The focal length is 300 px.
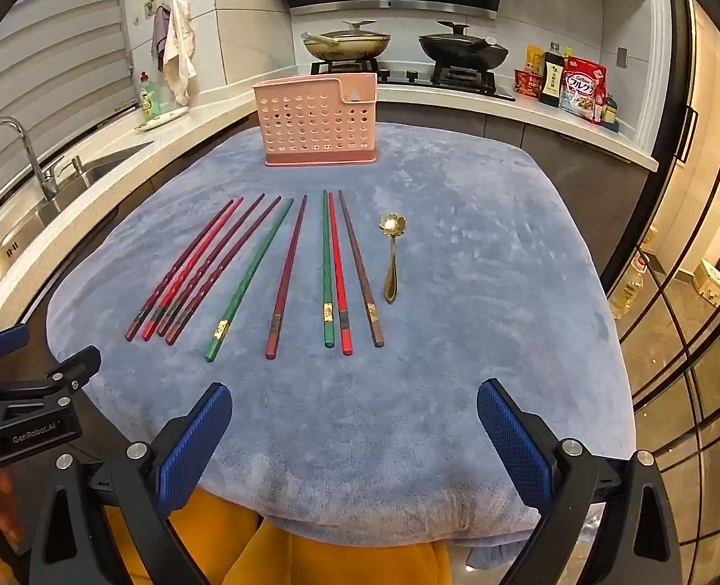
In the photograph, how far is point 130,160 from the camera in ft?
1.519

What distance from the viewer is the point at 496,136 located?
0.738 meters

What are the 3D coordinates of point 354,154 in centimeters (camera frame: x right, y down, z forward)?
(-0.8, -21.8, 44.7)

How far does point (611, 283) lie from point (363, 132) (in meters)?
1.197

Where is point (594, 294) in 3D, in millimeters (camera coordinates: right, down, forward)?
(258, 0, 260)

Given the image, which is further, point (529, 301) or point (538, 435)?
point (529, 301)

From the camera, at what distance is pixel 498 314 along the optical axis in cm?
24.7

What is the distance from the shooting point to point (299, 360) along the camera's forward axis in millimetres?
222

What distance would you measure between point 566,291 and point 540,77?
1116 mm

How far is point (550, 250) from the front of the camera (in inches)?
12.12

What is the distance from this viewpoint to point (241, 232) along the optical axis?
0.334 meters

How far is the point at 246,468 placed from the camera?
0.164m

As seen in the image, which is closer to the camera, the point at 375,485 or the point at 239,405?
the point at 375,485

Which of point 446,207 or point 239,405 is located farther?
point 446,207

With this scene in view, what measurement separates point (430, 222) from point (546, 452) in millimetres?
303

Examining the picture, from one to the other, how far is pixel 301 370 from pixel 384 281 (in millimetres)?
111

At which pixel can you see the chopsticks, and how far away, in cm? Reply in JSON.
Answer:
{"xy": [287, 276], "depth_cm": 28.0}

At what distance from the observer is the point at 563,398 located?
0.190 meters

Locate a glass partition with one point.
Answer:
(686, 314)
